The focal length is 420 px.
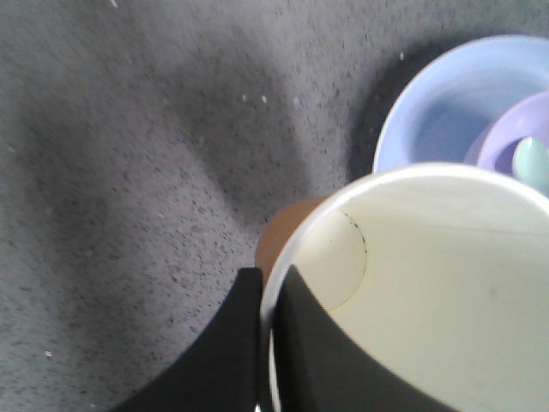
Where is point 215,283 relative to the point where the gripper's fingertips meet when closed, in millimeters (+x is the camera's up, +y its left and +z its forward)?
(-34, 33, 165)

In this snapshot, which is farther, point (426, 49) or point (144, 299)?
point (426, 49)

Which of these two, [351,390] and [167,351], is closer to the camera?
[351,390]

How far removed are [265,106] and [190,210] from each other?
9.0 cm

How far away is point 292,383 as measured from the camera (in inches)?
3.02

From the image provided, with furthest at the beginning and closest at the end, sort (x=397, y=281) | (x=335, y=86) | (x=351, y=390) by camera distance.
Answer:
(x=335, y=86), (x=397, y=281), (x=351, y=390)

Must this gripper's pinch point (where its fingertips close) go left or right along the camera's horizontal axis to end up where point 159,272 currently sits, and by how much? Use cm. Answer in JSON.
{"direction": "left", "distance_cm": 7.0}

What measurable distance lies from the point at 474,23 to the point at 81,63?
0.285 meters

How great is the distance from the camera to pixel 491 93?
306mm

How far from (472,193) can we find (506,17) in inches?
10.93

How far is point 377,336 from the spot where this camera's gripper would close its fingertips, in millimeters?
71

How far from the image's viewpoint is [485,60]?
11.67 inches

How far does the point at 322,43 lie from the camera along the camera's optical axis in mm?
312

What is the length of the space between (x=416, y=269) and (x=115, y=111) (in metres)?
0.222

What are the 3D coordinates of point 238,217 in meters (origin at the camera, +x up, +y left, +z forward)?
(-0.020, 0.018, 0.292)

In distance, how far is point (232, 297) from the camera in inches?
3.87

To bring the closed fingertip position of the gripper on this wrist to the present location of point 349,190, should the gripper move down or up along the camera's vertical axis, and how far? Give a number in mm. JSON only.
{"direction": "up", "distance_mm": 30}

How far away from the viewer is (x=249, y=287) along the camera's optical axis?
0.103m

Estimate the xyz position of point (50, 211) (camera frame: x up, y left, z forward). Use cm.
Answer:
(-1.5, 14.1, 28.2)

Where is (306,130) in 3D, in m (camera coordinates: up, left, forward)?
(0.040, -0.029, 0.303)

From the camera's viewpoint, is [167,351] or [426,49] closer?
[167,351]

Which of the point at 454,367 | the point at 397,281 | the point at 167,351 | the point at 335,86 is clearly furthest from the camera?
the point at 335,86

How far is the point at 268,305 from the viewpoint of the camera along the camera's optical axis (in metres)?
0.098

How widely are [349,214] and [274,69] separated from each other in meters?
0.150

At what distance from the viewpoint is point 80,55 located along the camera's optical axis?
0.296 meters

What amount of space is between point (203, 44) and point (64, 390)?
0.803ft

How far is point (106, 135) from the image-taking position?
292 mm
